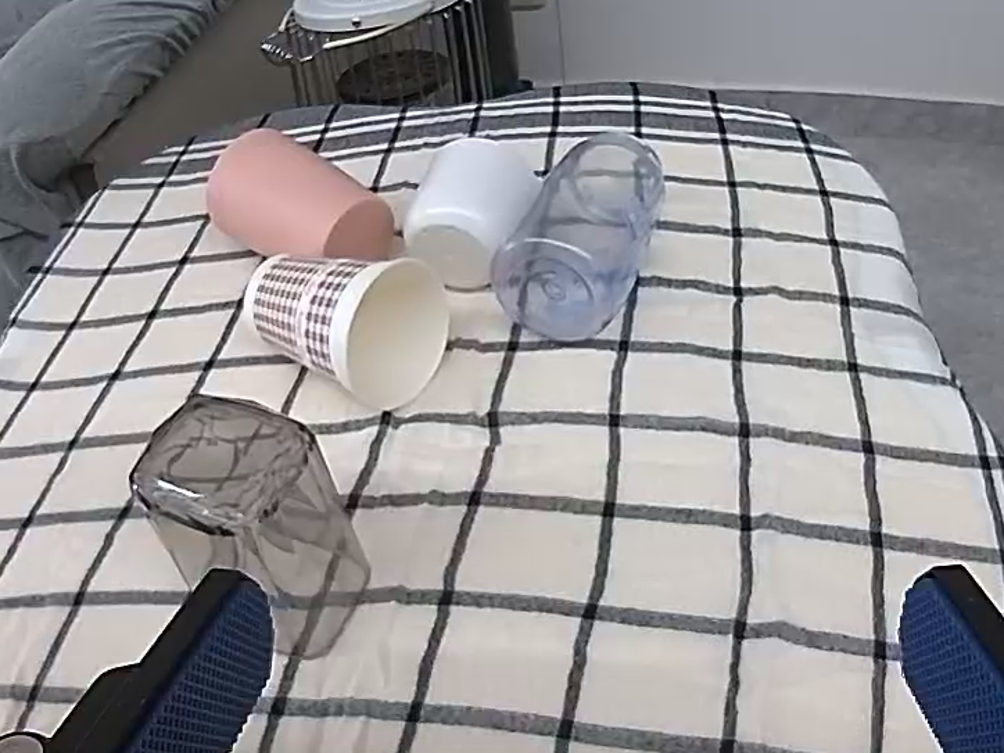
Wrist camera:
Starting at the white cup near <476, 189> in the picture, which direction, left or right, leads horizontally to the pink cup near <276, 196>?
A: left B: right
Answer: A
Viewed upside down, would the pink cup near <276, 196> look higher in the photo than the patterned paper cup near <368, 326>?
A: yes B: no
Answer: B
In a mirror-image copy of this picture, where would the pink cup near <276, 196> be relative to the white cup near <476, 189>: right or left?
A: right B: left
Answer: A
